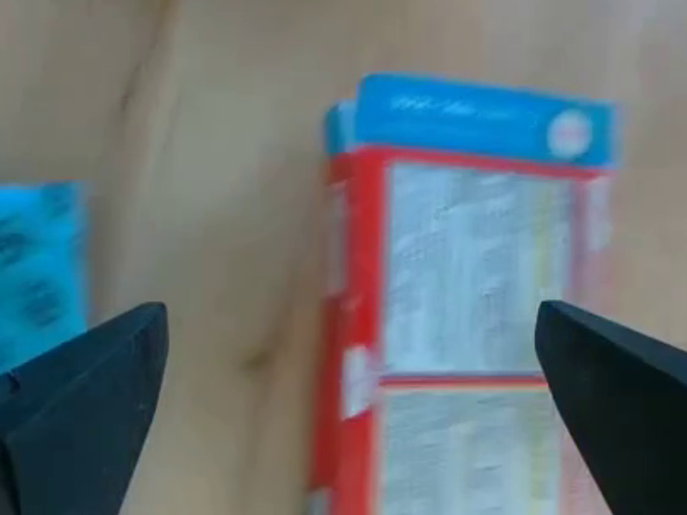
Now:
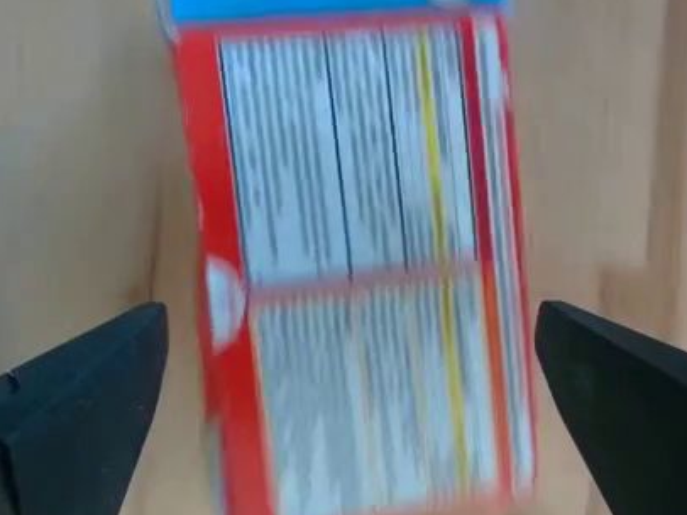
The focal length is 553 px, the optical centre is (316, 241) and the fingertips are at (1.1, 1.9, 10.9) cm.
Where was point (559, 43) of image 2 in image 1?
[643, 199]
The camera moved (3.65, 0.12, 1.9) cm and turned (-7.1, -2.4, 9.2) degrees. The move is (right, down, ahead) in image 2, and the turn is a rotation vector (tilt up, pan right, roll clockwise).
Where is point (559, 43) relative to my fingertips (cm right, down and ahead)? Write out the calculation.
In image 1: (643, 199)
Lens distortion: small
Without the rotation = (643, 199) rotated by (7.1, 2.4, -9.2) degrees = (666, 70)
Shift in x = 666 − 559 = 107 px
Pixels from centre = 666 − 316 = 350 px
Depth = (focal length × move right − pixels from centre × move ahead) ÷ shift = (553 × 3.65 − 350 × 1.9) ÷ 107 = (2018.45 − 665) ÷ 107 = 1353.45 ÷ 107 = 12.6 cm
Right of the camera = (x − centre x) × depth ÷ focal length = (559 − 316) × 12.6 ÷ 553 = 5.5 cm
Down from the camera = (y − centre y) × depth ÷ focal length = (43 − 241) × 12.6 ÷ 553 = -4.5 cm
Offset = (right, down, depth) − fingertips = (5.5, -4.5, 12.6) − (1.1, 1.9, 10.9) = (4.4, -6.4, 1.7) cm
Between the fingers? no
